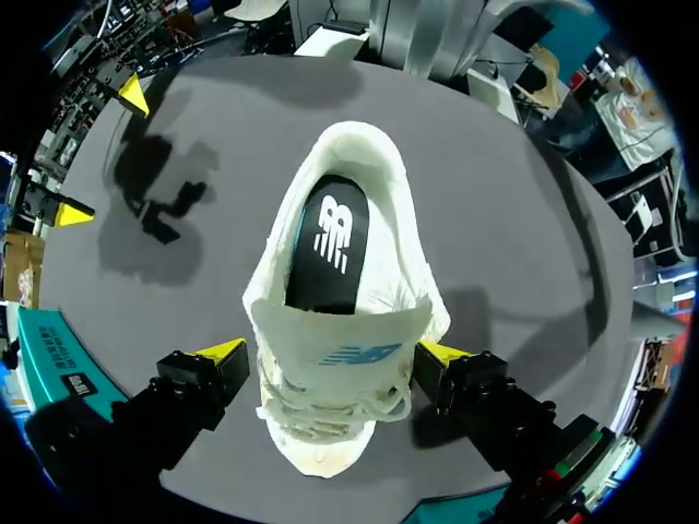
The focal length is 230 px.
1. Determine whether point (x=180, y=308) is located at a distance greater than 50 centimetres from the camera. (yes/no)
No.
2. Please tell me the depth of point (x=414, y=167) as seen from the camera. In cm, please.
It's 23.9 centimetres away.
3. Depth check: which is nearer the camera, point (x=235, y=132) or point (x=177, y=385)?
Closer: point (x=177, y=385)
